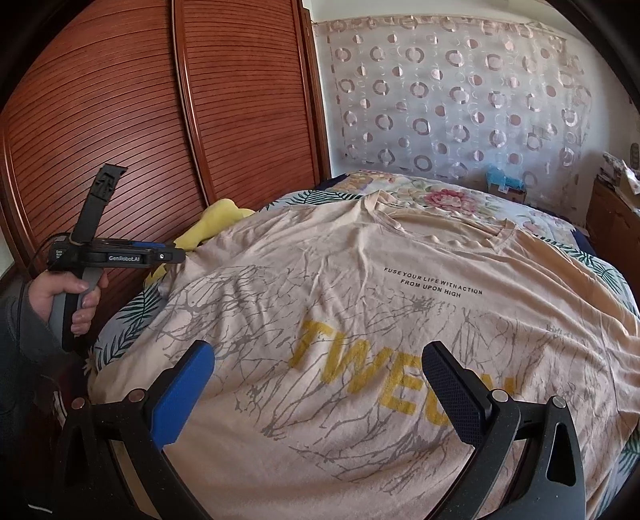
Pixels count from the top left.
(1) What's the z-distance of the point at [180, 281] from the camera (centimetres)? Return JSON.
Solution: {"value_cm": 32.1}
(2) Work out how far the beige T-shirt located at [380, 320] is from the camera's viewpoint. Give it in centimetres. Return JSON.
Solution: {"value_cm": 23.9}
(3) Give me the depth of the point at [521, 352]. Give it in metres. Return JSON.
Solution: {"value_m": 0.164}
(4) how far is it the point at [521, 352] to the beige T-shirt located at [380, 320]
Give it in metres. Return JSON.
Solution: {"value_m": 0.152}
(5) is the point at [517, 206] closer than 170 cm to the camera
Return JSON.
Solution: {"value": true}
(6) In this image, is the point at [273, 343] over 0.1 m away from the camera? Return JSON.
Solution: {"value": true}
